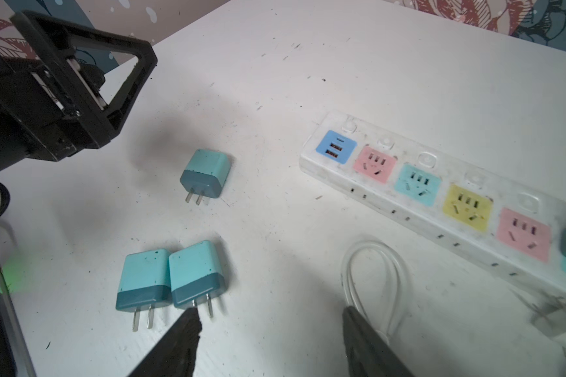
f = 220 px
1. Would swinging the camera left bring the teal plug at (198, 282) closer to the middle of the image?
yes
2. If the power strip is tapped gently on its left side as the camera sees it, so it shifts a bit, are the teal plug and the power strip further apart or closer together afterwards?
further apart
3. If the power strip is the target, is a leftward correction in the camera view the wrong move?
yes
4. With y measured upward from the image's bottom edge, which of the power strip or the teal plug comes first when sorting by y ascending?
the teal plug
